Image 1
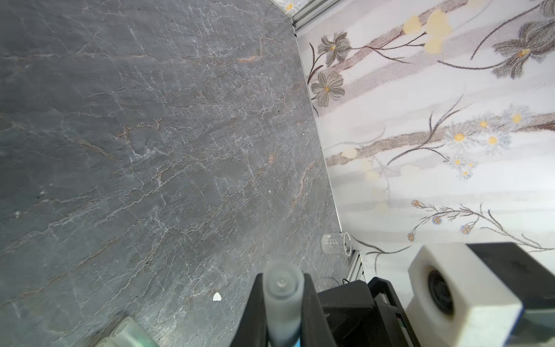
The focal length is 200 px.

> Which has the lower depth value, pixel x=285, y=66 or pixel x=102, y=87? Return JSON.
{"value": "pixel x=102, y=87"}
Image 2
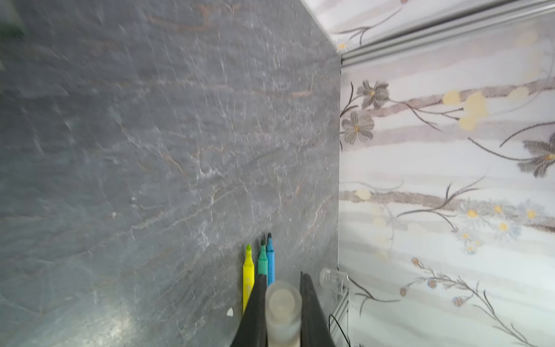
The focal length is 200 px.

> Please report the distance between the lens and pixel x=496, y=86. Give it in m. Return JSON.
{"value_m": 0.449}
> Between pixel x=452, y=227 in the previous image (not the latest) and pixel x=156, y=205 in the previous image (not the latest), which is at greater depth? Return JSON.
{"value": "pixel x=452, y=227 in the previous image (not the latest)"}
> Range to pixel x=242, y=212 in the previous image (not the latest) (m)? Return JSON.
{"value_m": 0.287}
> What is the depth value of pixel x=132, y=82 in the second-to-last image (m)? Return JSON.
{"value_m": 0.200}
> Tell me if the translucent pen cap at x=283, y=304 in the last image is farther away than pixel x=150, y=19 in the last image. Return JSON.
{"value": false}
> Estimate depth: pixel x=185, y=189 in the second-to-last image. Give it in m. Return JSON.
{"value_m": 0.226}
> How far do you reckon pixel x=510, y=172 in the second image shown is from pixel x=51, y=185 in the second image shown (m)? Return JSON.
{"value_m": 0.760}
